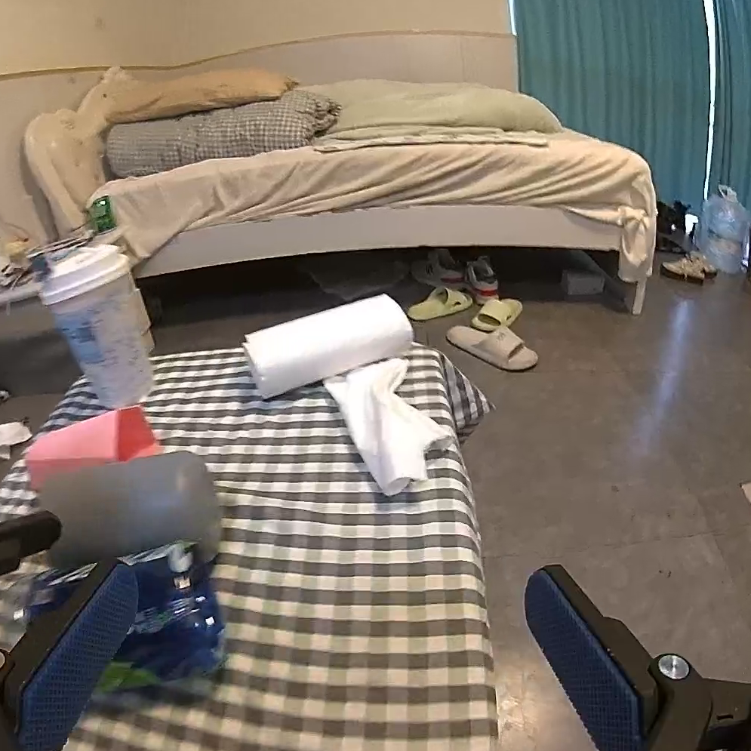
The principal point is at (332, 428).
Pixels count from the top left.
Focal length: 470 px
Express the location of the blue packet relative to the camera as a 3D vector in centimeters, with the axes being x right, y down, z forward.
-6.9, 9.1, 18.3
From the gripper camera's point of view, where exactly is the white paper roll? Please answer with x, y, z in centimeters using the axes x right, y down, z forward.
-1.1, -6.9, 37.7
